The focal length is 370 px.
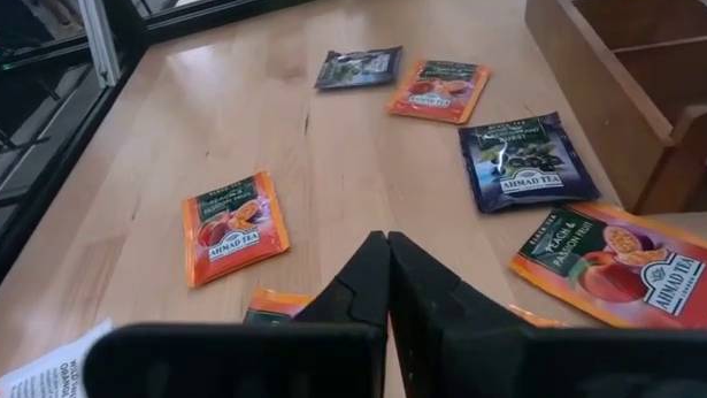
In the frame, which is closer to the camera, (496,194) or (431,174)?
(496,194)

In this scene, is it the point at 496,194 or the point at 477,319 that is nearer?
the point at 477,319

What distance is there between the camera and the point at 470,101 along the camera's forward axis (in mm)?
283

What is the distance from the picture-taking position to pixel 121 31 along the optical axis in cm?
49.8

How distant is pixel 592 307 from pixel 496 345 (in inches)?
5.93

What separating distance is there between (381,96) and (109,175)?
0.810 feet

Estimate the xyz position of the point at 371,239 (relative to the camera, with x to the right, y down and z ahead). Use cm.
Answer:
(0.5, 1.1, 10.3)

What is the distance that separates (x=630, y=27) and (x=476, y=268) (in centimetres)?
23.3

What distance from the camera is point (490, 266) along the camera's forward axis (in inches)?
7.60

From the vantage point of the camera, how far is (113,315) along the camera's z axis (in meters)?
0.222

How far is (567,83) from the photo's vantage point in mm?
264

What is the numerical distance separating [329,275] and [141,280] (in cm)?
12.3

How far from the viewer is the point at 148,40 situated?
524 mm

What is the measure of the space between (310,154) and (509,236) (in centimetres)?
15.3

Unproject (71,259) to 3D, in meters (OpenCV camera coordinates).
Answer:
(-0.199, 0.043, 0.262)

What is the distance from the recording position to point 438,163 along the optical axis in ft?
0.821

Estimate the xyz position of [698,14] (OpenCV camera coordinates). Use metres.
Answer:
(0.216, -0.115, 0.233)

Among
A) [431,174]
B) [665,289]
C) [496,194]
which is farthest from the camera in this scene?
[431,174]

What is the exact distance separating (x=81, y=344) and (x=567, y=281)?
25.6cm

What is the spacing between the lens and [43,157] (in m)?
0.368

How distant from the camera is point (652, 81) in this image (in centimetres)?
22.7

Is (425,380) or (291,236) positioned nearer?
(425,380)

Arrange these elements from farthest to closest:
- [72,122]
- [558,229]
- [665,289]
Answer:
[72,122], [558,229], [665,289]
